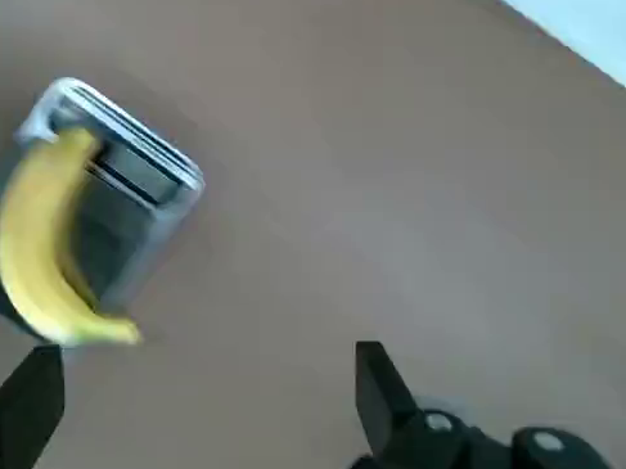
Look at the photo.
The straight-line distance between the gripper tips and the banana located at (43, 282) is eleven inches.
